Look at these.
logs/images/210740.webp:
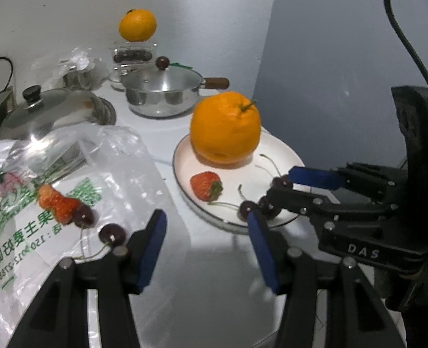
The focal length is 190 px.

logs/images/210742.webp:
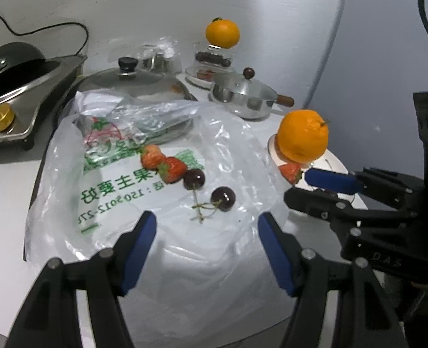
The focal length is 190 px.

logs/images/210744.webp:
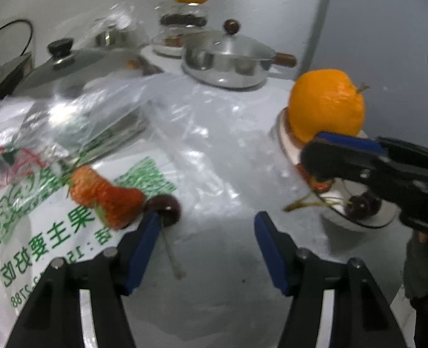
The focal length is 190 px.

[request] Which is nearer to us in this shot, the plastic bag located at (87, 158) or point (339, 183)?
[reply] the plastic bag located at (87, 158)
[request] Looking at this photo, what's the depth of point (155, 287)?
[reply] about 11.1 cm
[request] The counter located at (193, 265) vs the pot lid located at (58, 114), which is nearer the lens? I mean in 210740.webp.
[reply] the counter
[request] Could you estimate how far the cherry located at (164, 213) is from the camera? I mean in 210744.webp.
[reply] about 13.0 cm
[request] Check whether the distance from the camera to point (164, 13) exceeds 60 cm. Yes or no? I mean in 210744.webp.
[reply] no
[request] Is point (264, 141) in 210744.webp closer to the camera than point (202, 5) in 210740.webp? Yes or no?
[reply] yes
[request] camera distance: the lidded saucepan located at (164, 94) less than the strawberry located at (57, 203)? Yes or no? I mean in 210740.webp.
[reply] no
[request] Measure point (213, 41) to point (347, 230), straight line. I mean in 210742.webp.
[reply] about 53.5 cm
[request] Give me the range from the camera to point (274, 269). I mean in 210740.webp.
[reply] about 7.2 cm
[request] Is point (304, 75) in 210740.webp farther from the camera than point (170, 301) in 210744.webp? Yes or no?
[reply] yes
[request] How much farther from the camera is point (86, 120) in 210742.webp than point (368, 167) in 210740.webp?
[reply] 5.6 cm
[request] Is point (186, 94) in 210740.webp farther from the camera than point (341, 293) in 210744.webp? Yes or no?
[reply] yes
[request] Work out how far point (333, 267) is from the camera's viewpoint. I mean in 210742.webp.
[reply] about 6.8 cm
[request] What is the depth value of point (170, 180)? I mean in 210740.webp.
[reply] about 25.2 cm
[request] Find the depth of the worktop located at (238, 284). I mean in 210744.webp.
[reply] about 12.1 cm
